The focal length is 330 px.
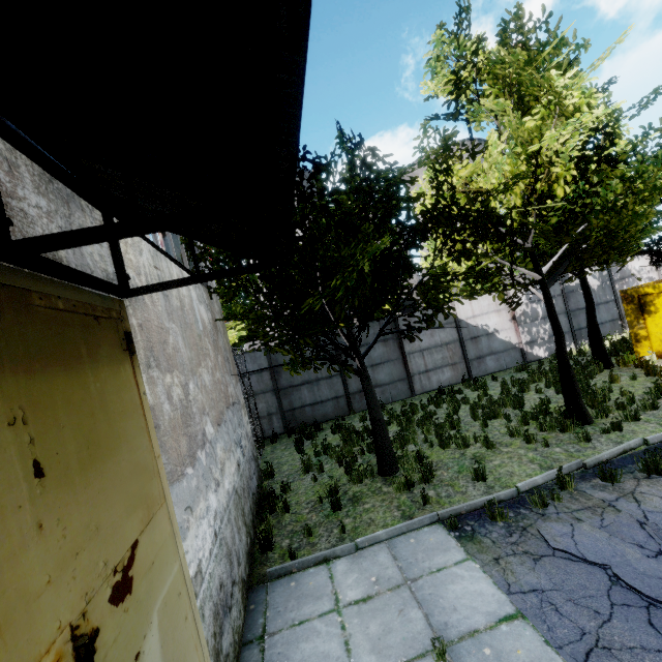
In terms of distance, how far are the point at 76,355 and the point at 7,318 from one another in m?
0.55

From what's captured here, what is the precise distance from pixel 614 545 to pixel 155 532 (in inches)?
218

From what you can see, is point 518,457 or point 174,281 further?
point 518,457

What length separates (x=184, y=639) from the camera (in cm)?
277

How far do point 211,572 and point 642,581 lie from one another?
4.89 meters

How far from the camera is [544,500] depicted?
5395mm

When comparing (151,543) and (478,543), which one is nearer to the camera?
(151,543)

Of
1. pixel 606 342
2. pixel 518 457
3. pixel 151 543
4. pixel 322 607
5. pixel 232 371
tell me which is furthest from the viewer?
pixel 606 342

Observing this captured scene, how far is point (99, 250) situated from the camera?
302 cm

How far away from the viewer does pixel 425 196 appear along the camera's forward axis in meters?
6.92

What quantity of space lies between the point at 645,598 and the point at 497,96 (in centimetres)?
935

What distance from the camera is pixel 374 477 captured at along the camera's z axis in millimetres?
7934

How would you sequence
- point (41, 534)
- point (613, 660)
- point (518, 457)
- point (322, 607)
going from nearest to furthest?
1. point (41, 534)
2. point (613, 660)
3. point (322, 607)
4. point (518, 457)

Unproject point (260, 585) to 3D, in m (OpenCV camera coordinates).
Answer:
(-1.12, 4.04, 5.24)

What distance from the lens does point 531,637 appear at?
3479mm

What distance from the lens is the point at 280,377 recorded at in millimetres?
13961

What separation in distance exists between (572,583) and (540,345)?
14170 millimetres

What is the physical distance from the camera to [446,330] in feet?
50.1

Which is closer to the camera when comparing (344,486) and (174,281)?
(174,281)

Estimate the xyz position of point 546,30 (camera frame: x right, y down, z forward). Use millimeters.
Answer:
(5057, -7046, 7762)

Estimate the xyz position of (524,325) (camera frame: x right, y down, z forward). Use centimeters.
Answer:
(930, -27, 1587)

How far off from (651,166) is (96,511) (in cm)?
1095

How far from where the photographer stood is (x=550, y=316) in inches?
318
